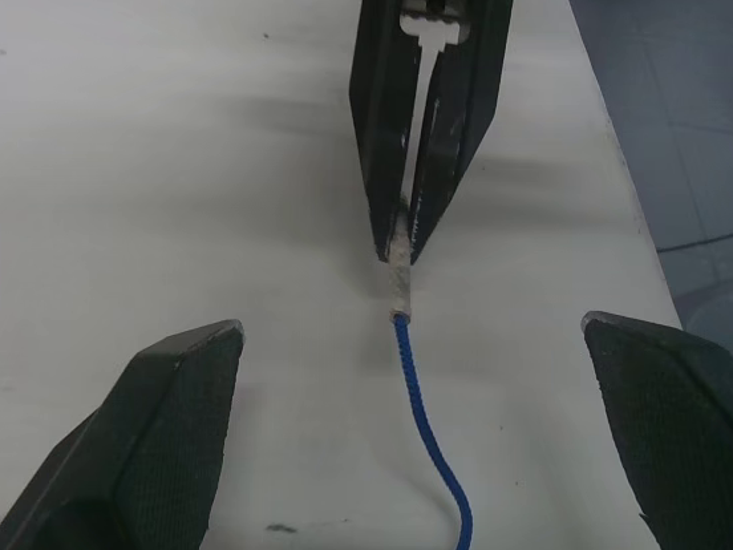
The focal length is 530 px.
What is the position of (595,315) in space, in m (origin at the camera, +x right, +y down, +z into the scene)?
(0.045, 0.008, 0.101)

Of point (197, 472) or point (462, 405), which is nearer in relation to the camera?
point (197, 472)

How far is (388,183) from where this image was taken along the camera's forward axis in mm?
128

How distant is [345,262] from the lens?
14.5 cm

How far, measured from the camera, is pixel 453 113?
0.120m

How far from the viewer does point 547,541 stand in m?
0.106

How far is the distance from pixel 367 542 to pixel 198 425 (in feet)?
0.168

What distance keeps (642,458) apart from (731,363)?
20 mm

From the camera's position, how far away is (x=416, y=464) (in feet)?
0.385

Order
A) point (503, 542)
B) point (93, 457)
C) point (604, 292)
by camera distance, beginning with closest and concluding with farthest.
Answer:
point (93, 457) < point (503, 542) < point (604, 292)

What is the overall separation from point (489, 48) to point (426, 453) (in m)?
0.095

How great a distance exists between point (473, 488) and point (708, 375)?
60 millimetres

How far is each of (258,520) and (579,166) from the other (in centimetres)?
15.4

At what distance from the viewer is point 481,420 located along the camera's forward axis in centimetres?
12.2

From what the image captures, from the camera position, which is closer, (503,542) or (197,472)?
(197,472)

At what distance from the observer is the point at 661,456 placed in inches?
2.94

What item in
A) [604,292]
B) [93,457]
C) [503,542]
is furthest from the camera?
[604,292]

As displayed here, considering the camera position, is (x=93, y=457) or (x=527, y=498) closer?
(x=93, y=457)

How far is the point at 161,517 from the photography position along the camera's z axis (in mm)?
65

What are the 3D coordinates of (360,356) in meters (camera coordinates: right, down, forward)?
(-0.002, 0.021, 0.131)

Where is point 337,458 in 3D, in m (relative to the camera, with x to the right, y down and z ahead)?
(-0.007, 0.042, 0.117)

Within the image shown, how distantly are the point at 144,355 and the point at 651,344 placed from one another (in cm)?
7.6

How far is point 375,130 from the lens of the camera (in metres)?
0.121
